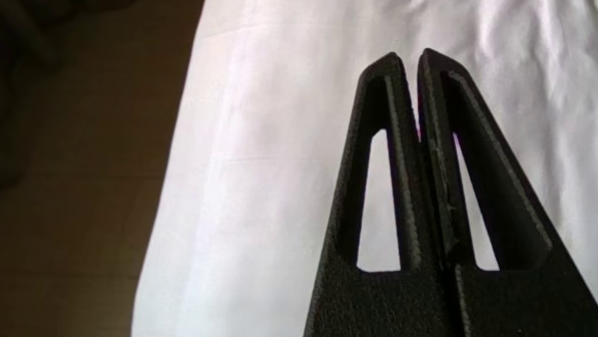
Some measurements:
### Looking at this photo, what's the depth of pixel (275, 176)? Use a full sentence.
From the lens, pixel (275, 176) is about 22.5 inches away.

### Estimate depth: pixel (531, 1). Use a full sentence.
Pixel (531, 1) lies at roughly 25.1 inches from the camera.

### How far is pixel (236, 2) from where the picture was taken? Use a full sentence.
In camera coordinates, pixel (236, 2) has a depth of 27.3 inches.

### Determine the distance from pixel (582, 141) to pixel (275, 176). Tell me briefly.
Straight-line distance, pixel (582, 141) to pixel (275, 176): 10.8 inches.

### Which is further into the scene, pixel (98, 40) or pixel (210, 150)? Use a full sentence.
Of pixel (98, 40) and pixel (210, 150), the more remote from the camera is pixel (98, 40).

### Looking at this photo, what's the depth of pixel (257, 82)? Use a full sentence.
Relative to the camera, pixel (257, 82) sits at a depth of 24.7 inches.

